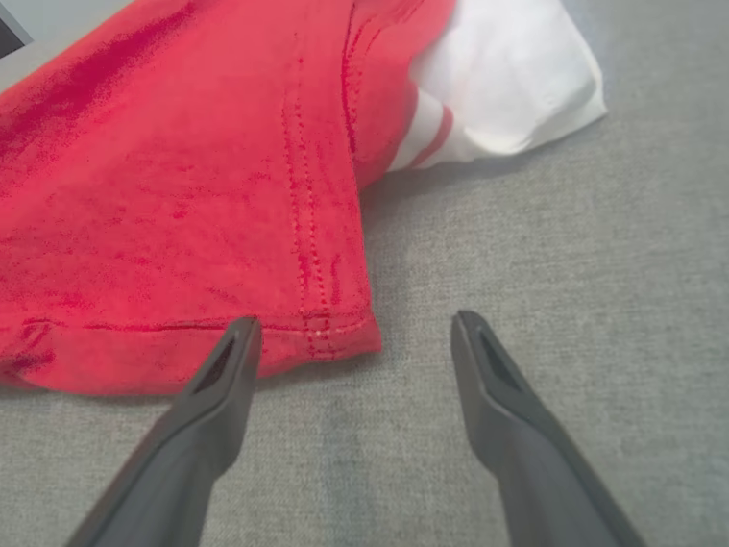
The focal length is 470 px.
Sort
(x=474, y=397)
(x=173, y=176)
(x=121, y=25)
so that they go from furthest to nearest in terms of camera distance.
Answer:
(x=121, y=25) > (x=173, y=176) > (x=474, y=397)

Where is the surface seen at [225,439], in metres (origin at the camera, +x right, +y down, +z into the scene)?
(-0.024, 0.029, 0.082)

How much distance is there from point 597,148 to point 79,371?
6.60 inches

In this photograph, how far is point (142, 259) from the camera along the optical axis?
146 mm

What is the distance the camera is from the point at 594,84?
133 mm

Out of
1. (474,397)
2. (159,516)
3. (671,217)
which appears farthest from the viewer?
(671,217)

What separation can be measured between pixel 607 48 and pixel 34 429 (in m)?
0.22

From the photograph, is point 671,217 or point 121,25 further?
point 121,25

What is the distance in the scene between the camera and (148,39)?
182 millimetres

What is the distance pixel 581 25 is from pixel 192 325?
0.15 metres

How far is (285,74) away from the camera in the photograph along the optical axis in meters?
0.14

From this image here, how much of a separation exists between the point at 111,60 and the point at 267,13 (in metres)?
0.06

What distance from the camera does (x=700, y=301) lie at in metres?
0.10

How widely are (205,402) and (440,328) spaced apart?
64mm

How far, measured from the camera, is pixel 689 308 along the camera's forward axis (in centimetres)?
10.6

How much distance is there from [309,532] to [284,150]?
0.325ft

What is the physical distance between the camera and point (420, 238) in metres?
0.14

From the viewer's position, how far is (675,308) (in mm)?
107

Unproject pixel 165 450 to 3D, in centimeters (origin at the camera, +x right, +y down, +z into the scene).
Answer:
(-3.0, 2.7, 7.0)

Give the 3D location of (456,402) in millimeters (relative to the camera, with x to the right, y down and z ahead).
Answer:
(22, 31, 114)

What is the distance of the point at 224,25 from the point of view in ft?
0.58

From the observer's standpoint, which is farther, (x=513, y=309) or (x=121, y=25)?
(x=121, y=25)

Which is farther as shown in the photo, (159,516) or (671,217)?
(671,217)
